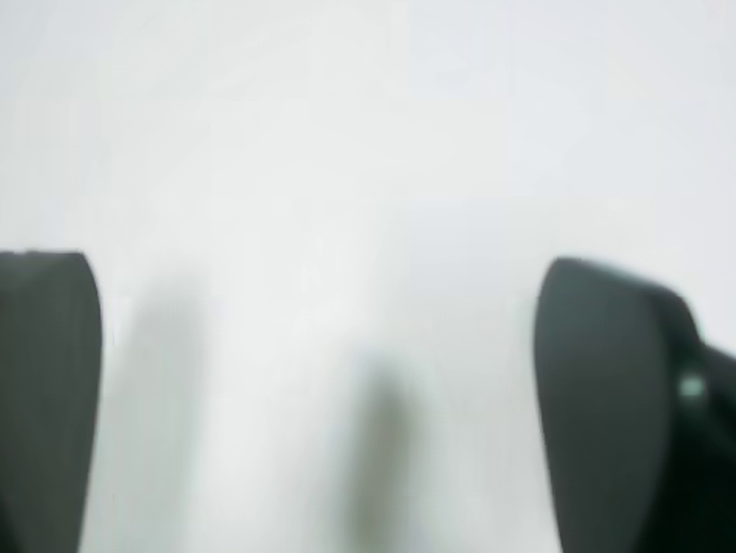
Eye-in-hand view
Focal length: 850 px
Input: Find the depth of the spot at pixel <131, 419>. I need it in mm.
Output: approx. 167mm
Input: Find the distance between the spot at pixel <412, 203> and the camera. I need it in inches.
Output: approx. 7.3in
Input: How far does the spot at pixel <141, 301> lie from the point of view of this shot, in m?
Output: approx. 0.177m
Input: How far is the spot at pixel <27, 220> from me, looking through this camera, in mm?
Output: approx. 185mm
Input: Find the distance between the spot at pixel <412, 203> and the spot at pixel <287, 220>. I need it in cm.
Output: approx. 2.7cm
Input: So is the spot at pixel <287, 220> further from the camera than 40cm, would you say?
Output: no
